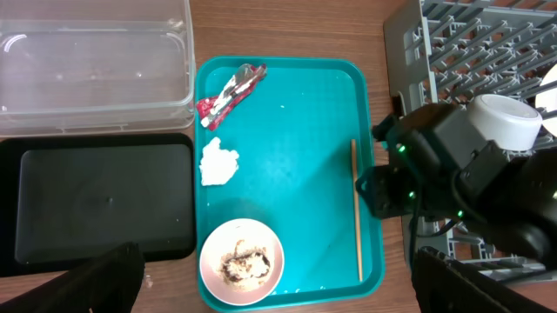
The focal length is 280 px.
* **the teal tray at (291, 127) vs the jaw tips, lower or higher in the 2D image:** higher
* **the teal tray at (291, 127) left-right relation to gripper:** right
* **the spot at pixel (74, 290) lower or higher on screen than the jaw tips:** lower
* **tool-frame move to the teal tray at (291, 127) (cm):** right 2.0, down 9.9, forward 39.8
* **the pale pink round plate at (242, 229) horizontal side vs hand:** left
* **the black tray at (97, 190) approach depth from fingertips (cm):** 29.3
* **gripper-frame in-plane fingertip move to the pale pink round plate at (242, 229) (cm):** left 5.6, down 21.6
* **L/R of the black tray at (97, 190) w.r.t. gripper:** left
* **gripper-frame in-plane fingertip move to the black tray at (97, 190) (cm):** left 27.9, down 16.4
